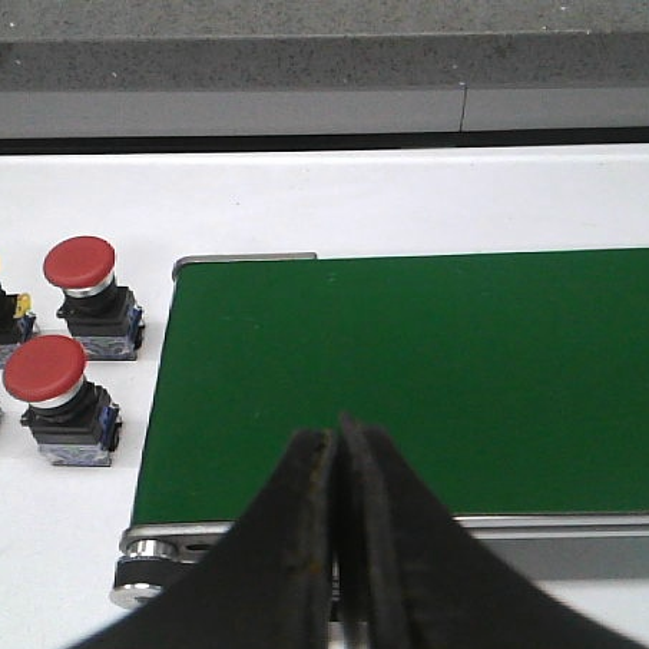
**Question:** what depth is the red button cap at (79, 264) at
(Unit: cm) Leave out the unit.
**Answer:** 37.8

**Question:** how wide the red button cap at (79, 264) is? (Unit: cm) Leave out the unit.
**Answer:** 3.7

